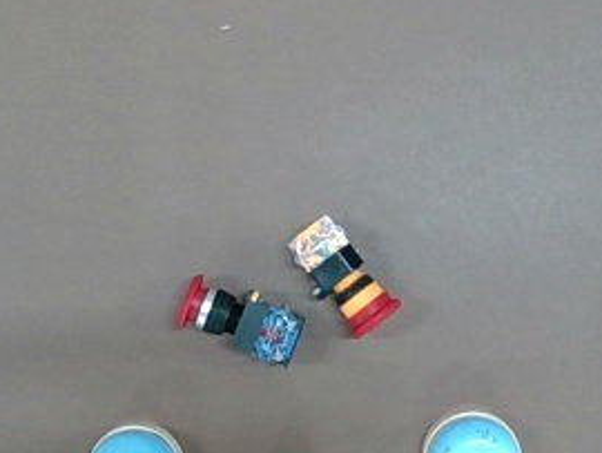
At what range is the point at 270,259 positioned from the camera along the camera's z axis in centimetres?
57.5

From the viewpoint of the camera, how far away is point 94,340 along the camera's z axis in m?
0.581

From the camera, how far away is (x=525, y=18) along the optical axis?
0.568 m

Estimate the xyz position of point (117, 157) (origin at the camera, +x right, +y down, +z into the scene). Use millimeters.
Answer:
(-122, -45, 583)

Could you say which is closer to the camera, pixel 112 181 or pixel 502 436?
pixel 502 436

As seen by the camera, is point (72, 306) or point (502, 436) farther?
point (72, 306)

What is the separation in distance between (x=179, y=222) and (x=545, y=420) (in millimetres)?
277

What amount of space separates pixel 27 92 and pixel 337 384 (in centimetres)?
28.4

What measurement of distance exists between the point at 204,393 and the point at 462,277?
7.45 inches

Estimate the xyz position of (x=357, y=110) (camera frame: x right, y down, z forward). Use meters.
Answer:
(0.037, -0.075, 0.574)

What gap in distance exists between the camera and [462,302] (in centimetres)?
56.7

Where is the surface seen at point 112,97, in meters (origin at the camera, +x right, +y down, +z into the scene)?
(-0.125, -0.085, 0.584)

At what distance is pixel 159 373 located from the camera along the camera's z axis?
0.578 meters

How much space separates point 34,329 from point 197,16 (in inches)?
9.26

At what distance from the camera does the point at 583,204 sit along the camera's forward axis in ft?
1.849

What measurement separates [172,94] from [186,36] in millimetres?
39

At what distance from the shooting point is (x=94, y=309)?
58.1cm

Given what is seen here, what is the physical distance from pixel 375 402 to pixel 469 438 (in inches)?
2.69

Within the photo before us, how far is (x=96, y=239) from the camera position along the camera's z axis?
582 millimetres

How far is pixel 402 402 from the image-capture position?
0.568 meters
